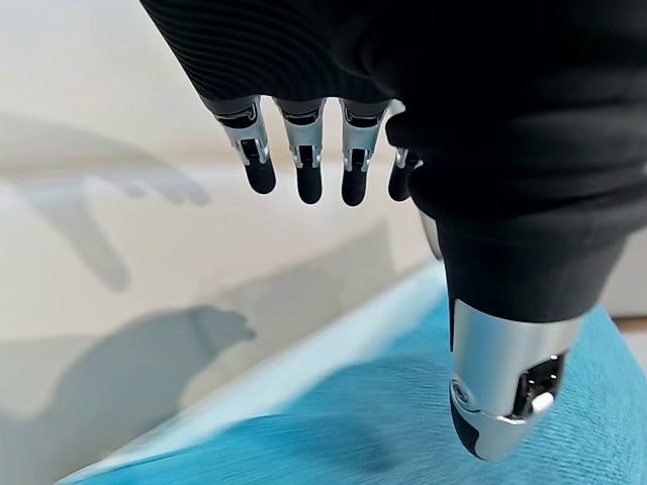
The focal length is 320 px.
Let me know the depth of the spot at (100, 274).
A. 8.0 inches
B. 29.1 inches
C. 15.3 inches
A
Let me know the depth of the spot at (261, 142).
A. 5.6 inches
B. 2.7 inches
A
Let me know the depth of the spot at (505, 448).
A. 2.3 inches
B. 3.4 inches
C. 1.6 inches
B
Let me know the depth of the spot at (485, 455).
A. 3.5 inches
B. 7.6 inches
A
